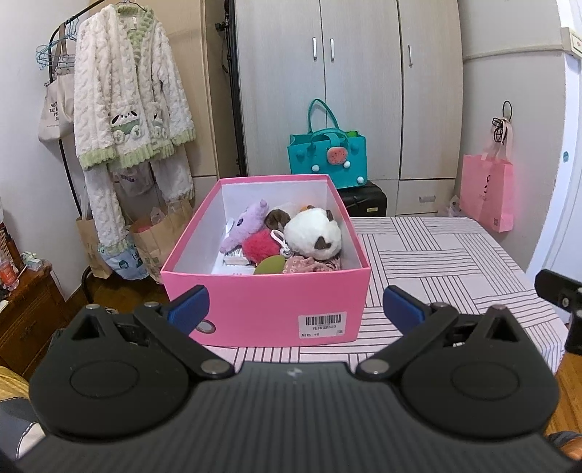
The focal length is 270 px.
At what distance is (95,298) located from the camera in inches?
48.30

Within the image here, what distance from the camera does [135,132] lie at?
0.805 metres

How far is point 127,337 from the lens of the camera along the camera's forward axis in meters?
0.077

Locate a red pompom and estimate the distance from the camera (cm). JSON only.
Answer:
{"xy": [260, 246], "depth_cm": 40.4}

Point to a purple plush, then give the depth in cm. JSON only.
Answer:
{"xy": [247, 226], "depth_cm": 41.7}

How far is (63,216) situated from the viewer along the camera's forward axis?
3.429ft

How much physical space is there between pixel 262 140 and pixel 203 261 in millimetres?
841

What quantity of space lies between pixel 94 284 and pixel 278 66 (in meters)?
1.532

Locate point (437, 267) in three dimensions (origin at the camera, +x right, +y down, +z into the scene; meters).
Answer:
(0.242, 0.072, 0.407)

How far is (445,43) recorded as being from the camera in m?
0.912

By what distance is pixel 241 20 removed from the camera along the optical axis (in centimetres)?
87.5

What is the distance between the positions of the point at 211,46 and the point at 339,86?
0.649m

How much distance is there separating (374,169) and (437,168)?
34.7cm

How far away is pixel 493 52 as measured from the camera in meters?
0.732

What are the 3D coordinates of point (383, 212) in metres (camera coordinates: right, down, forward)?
(0.363, -0.047, 1.058)

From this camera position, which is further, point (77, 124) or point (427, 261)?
point (77, 124)

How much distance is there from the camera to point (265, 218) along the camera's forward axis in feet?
1.406

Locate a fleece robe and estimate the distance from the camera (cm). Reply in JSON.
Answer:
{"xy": [127, 102], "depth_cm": 74.4}

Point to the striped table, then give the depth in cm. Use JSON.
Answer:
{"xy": [455, 262], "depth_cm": 41.2}

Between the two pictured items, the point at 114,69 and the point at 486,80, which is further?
the point at 486,80

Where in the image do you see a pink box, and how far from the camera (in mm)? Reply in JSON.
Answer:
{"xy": [266, 302], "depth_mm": 251}

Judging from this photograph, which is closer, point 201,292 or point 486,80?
point 201,292
